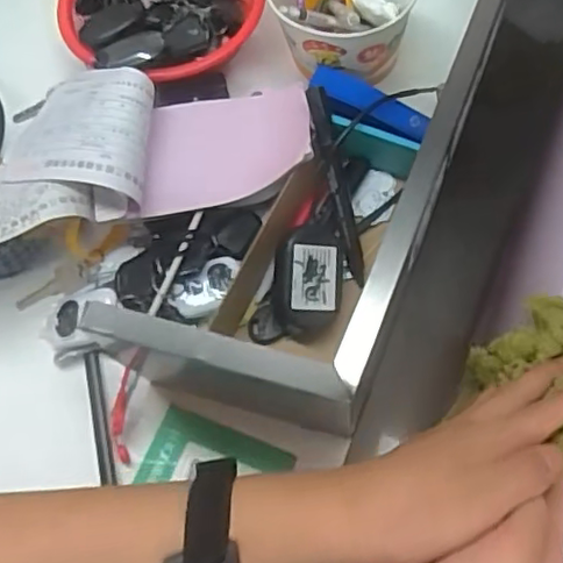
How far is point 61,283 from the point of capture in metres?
0.566

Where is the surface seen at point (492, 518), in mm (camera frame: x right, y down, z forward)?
(107, 114, 365)

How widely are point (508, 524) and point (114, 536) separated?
19.1 cm

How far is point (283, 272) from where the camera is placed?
0.507m

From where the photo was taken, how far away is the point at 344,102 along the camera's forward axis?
20.77 inches

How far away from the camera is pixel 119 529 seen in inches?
14.98

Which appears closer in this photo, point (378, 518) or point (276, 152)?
point (378, 518)

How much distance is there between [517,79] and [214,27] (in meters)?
1.322

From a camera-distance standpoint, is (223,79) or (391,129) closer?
(391,129)

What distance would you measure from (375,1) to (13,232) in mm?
327

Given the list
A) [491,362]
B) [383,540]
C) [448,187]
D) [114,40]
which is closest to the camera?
[383,540]

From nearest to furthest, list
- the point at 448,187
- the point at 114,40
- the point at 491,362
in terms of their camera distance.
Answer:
the point at 491,362 → the point at 114,40 → the point at 448,187

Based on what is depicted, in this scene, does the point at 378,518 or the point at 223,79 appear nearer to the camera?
the point at 378,518

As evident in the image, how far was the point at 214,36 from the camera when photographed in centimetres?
57.0

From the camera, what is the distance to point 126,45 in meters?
0.560

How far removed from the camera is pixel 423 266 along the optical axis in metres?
1.410

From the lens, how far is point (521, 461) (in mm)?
384

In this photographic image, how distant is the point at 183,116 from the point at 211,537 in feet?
1.088

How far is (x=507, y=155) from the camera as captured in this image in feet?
4.376

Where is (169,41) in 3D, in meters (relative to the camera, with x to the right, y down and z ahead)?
(-0.096, -0.205, 0.575)

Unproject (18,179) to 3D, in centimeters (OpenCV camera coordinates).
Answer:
(-18.7, -7.8, 52.2)

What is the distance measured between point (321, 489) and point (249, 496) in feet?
0.119

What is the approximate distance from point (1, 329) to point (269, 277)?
0.201 meters
